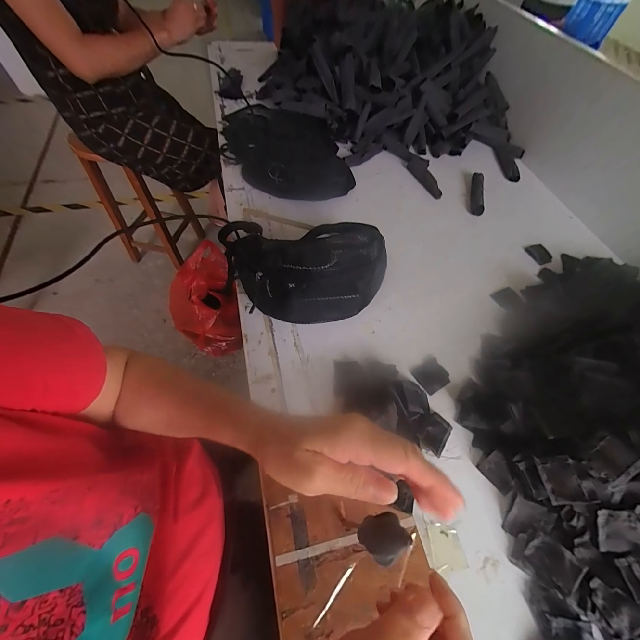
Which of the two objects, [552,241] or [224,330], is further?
[224,330]

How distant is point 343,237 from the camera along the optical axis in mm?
483

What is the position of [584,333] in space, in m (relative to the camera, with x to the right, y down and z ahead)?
(0.428, 0.021, 0.466)

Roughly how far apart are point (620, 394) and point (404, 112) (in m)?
0.810

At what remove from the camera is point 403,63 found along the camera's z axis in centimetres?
85.7

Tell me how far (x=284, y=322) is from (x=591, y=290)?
1.848ft

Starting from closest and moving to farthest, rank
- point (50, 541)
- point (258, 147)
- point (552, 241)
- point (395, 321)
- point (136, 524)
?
point (50, 541), point (136, 524), point (395, 321), point (552, 241), point (258, 147)

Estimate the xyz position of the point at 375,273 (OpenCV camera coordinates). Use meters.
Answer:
(0.095, -0.079, 0.492)

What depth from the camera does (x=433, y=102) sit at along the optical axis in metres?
0.822

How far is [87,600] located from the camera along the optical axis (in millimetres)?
195

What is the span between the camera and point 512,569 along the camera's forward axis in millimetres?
354

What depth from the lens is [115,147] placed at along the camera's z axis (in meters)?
0.975

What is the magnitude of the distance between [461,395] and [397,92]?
0.790 m

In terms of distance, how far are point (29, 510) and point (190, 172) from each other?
1172mm

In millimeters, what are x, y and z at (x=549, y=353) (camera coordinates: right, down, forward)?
(371, 55, 466)

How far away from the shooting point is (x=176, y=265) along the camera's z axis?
154.8 cm

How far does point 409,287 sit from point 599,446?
0.361m

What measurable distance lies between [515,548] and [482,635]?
0.100 meters

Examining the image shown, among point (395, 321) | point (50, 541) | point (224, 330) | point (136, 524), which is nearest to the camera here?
point (50, 541)

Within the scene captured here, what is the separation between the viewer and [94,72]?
0.762m

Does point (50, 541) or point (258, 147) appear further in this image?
point (258, 147)

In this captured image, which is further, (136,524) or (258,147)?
(258,147)

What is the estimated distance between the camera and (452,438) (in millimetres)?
433
